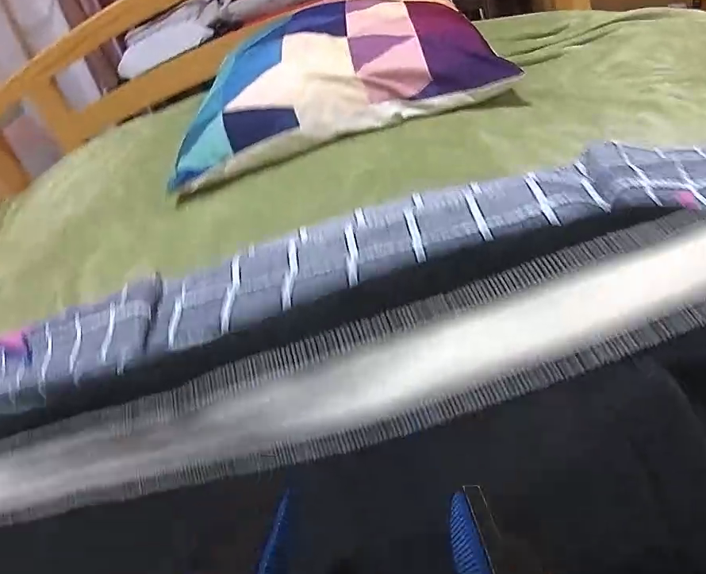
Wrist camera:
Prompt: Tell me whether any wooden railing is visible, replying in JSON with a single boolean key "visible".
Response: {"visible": true}

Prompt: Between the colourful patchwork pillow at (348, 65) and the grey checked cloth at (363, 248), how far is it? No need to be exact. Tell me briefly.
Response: About 10 in.

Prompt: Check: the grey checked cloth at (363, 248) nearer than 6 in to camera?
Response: no

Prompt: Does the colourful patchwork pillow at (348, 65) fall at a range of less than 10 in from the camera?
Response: no

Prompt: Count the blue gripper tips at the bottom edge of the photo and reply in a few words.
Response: Two blue tips

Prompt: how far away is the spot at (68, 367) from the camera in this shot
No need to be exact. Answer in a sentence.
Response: I'd say 12 in.

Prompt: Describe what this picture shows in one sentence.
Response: A multicoloured geometric pillow lies on a green bed cover, with a grey checked cloth in front of it and a dark gripper at the bottom of the view.

